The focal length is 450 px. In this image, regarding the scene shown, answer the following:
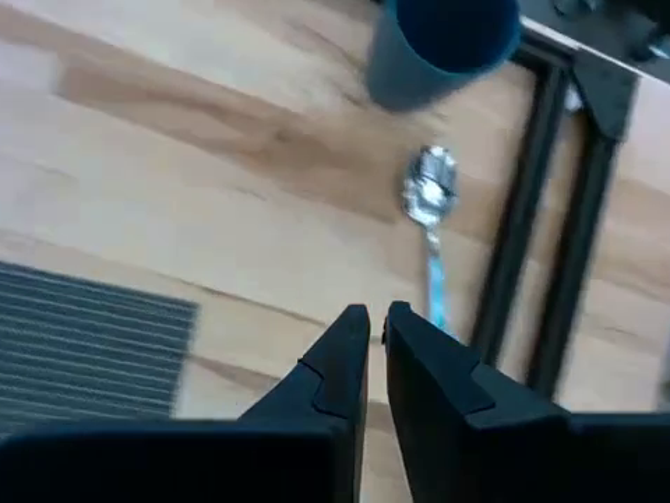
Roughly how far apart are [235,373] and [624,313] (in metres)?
0.32

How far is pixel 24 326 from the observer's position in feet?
0.98

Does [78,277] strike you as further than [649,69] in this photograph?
No

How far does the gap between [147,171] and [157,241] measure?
0.05 meters

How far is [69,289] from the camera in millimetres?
304

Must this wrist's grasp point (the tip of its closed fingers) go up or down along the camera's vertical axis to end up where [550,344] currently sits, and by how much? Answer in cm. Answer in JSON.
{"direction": "down", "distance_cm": 5.4}

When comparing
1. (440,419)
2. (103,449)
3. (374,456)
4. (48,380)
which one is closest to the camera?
(103,449)

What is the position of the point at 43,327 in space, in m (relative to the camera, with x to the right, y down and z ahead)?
(-0.191, 0.050, 0.300)

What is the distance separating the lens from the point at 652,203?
0.39 m

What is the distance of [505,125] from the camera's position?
370 millimetres

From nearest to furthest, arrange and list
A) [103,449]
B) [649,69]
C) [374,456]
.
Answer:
[103,449] → [374,456] → [649,69]

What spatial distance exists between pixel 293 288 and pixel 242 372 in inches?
2.72

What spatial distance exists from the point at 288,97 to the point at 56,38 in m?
0.16

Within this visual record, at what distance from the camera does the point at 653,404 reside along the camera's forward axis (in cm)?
37.8

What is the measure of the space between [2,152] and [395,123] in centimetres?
27.3

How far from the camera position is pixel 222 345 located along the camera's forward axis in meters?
0.32

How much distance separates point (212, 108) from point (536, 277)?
28.2cm

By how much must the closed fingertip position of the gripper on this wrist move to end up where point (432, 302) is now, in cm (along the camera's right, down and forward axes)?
(6.2, 2.1, 24.1)

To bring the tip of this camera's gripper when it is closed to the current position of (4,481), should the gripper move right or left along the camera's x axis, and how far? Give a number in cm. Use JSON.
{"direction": "left", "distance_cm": 3.8}

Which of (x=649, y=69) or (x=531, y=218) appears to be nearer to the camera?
(x=531, y=218)

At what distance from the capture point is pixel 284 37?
0.34 metres

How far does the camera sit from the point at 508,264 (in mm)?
348

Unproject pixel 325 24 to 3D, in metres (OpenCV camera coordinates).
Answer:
(-0.007, -0.172, 0.344)

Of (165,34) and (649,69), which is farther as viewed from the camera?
(649,69)

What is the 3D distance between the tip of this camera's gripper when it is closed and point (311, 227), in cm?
23.2

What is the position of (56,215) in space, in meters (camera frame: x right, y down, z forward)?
(-0.185, -0.024, 0.304)

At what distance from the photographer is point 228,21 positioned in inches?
13.02
